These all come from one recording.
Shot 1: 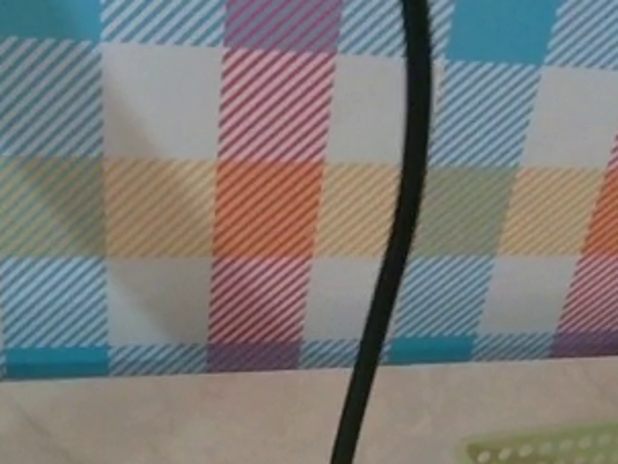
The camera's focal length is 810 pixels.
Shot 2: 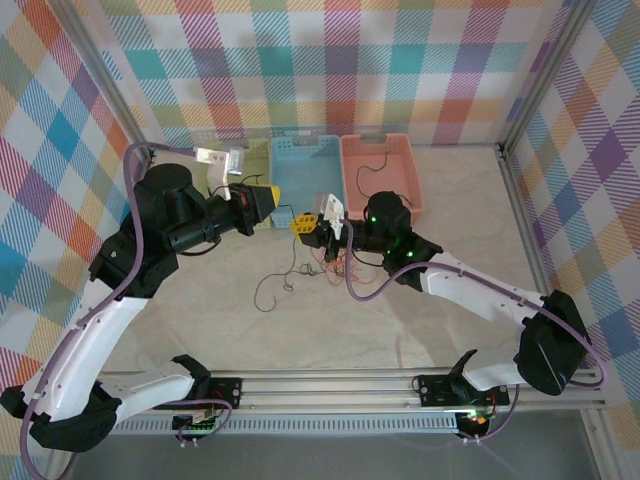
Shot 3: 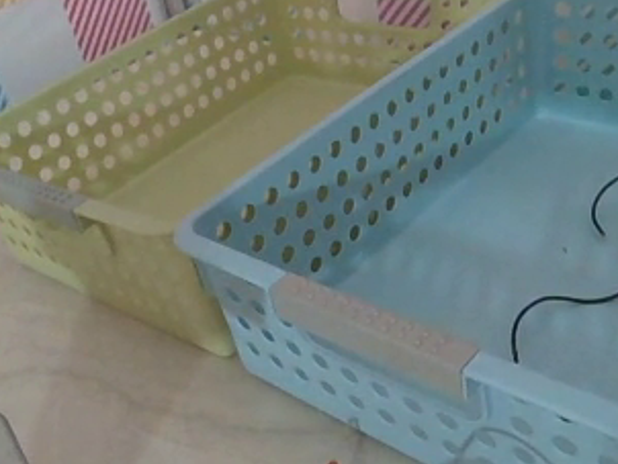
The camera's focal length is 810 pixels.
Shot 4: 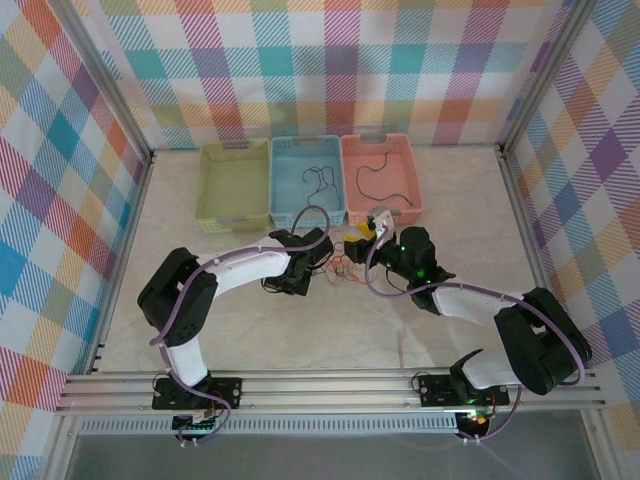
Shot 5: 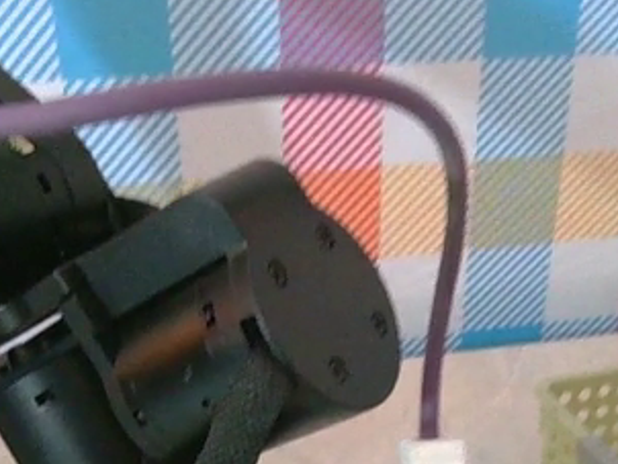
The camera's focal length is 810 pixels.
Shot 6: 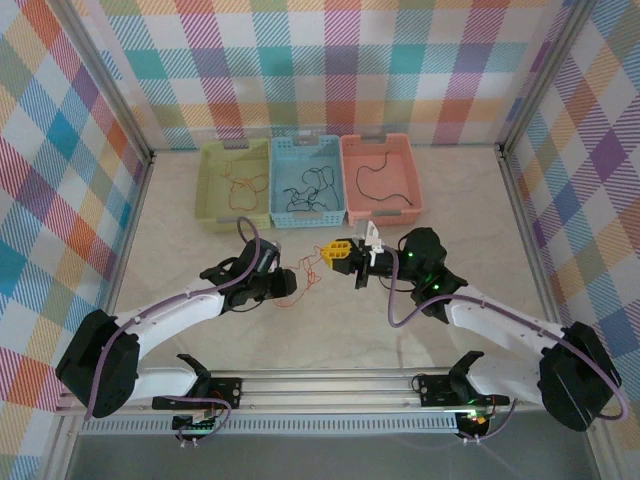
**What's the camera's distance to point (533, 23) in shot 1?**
around 652 mm

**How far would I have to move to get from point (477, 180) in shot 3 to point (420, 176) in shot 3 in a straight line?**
around 43 mm

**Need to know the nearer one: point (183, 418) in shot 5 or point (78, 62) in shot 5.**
point (183, 418) in shot 5

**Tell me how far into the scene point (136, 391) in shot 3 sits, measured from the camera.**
around 375 mm

